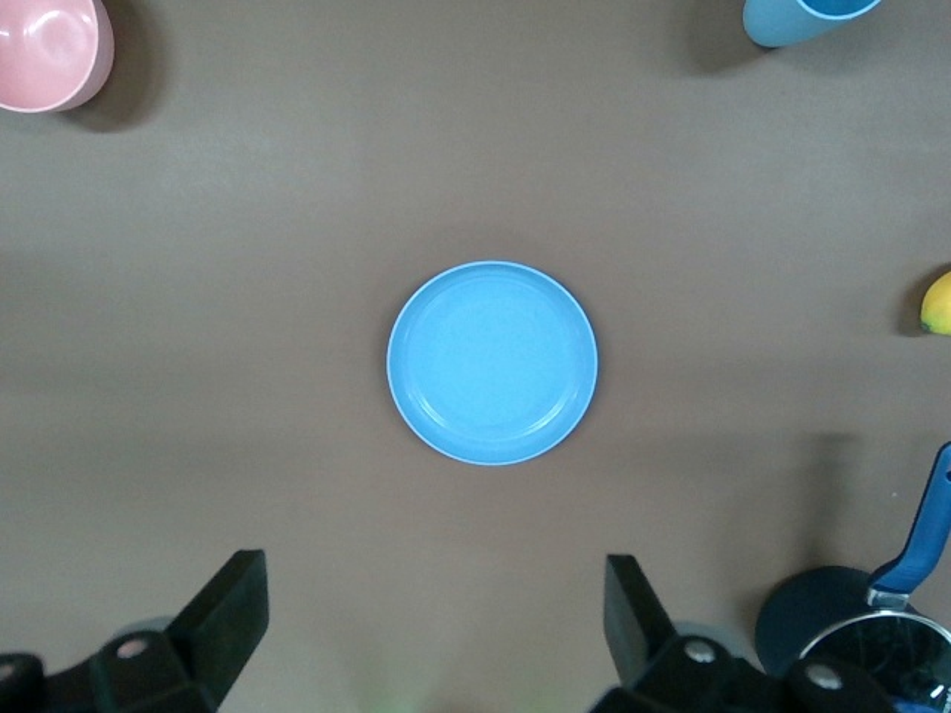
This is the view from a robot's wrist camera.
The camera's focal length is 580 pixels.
Using the camera on my hand, how far up or down is the blue plate located at (494, 349) from where I point (m)? Round it. Return JSON. Positive means down.
Answer:
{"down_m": -0.02}
If the end effector travels 0.2 meters straight along where it's pointed, does it stop short of the blue plate located at (494, 349)? Return JSON.
Answer:
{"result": true}
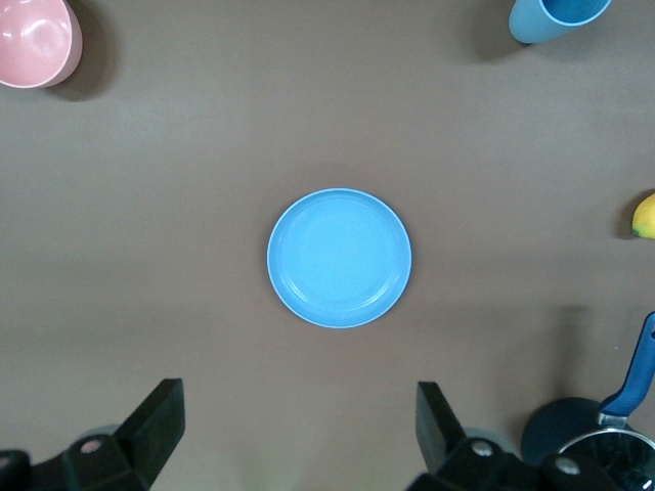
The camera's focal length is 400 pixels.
Using the camera on my hand, how far up or down is the blue plate located at (340, 250) from where I point (m)? Round it. Return JSON. Positive means down.
Answer:
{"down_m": -0.01}
If the end effector travels 0.26 meters straight along where it's pointed, does it stop short of the blue plate located at (340, 250)? Return JSON.
Answer:
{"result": true}
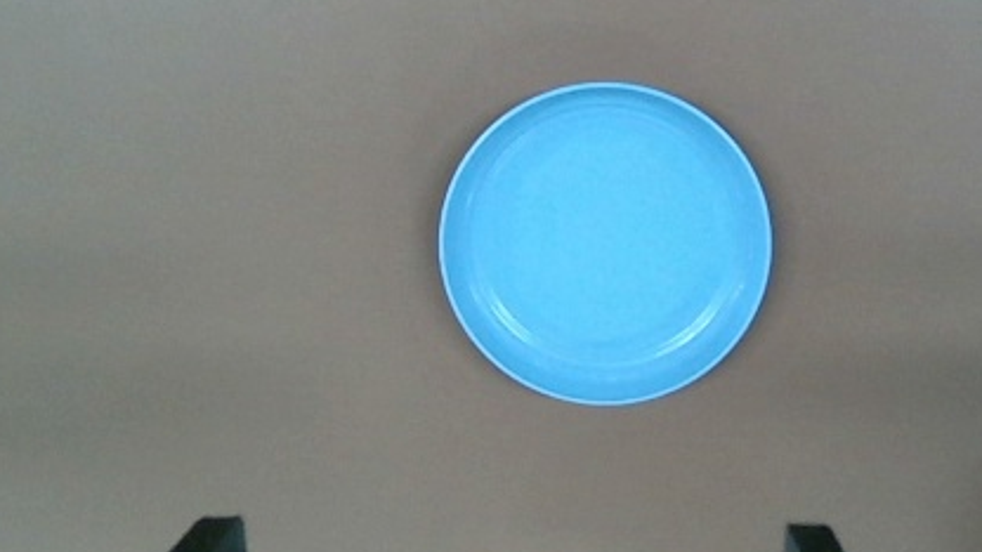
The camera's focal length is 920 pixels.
If the end effector travels 0.69 meters straight along where it's pointed, does it stop short of the blue plate located at (607, 227)? Return JSON.
Answer:
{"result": false}
